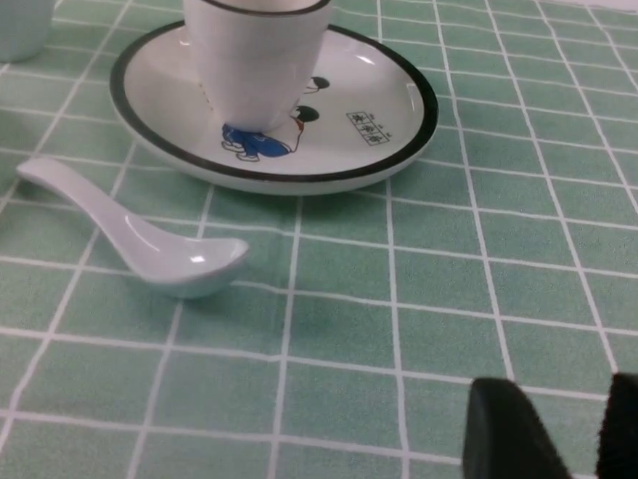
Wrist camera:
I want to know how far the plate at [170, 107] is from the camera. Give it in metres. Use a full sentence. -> In this image, the depth of the plate at [170, 107] is roughly 0.397 m.
